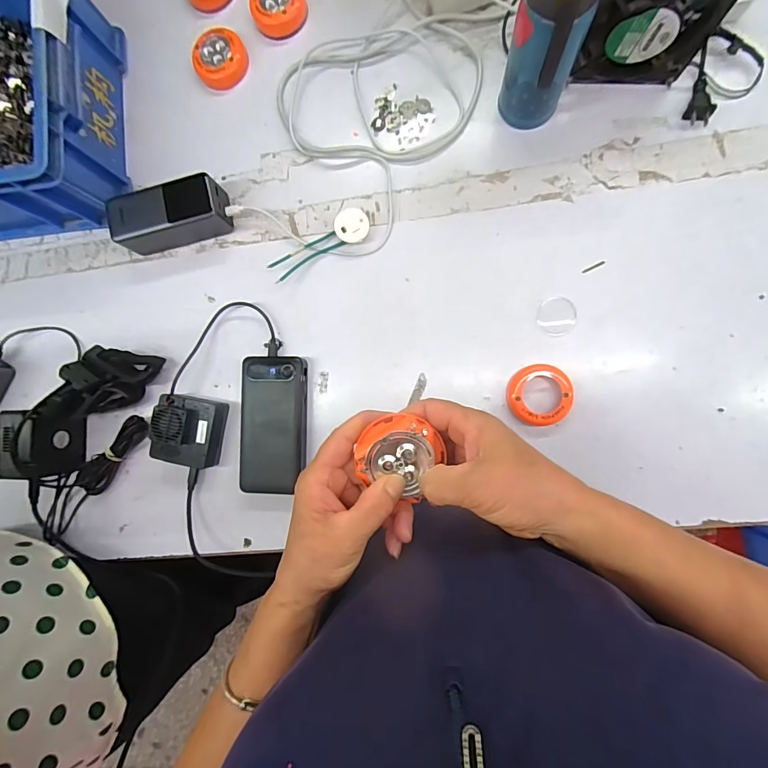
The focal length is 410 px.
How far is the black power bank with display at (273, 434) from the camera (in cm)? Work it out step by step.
Edge pixels: (275, 356), (271, 494)
True span ≈ 16.0 cm
Span in pixels = √((275 - 271)² + (494 - 356)²) = 138 px
Depth = focal length · true span / span in pixels = 410 · 16.0 / 138 = 47.5 cm
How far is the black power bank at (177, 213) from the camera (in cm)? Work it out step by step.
Edge pixels: (109, 234), (229, 200)
True span ≈ 14.9 cm
Span in pixels = √((229 - 109)² + (234 - 200)²) = 125 px
Depth = focal length · true span / span in pixels = 410 · 14.9 / 125 = 48.9 cm
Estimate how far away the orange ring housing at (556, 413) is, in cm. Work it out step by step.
Edge pixels: (505, 395), (573, 395)
True span ≈ 7.3 cm
Span in pixels = 573 - 505 = 68 px
Depth = focal length · true span / span in pixels = 410 · 7.3 / 68 = 44.0 cm
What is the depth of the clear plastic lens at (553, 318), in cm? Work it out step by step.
Edge pixels: (535, 316), (577, 316)
True span ≈ 4.6 cm
Span in pixels = 577 - 535 = 42 px
Depth = focal length · true span / span in pixels = 410 · 4.6 / 42 = 44.9 cm
